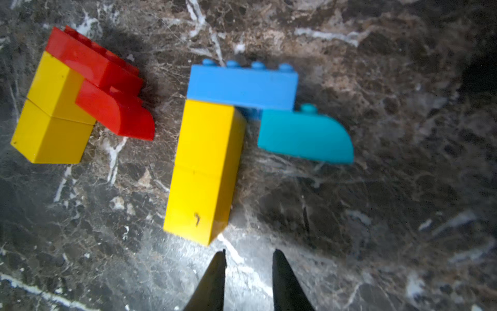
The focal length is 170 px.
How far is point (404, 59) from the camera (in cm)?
10.7
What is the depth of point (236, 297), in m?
0.13
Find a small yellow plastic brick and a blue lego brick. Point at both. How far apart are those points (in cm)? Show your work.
Small yellow plastic brick: pixel (56, 85), depth ~ 13.2 cm
Blue lego brick: pixel (308, 135), depth ~ 8.9 cm
Offset across the image ~ 18.1 cm
Depth offset = 13.2 - 8.9 = 4.3 cm
Distance = sqrt(offset across the image**2 + depth offset**2) = sqrt(18.1**2 + 4.3**2) = 18.6 cm
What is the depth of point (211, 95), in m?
0.10
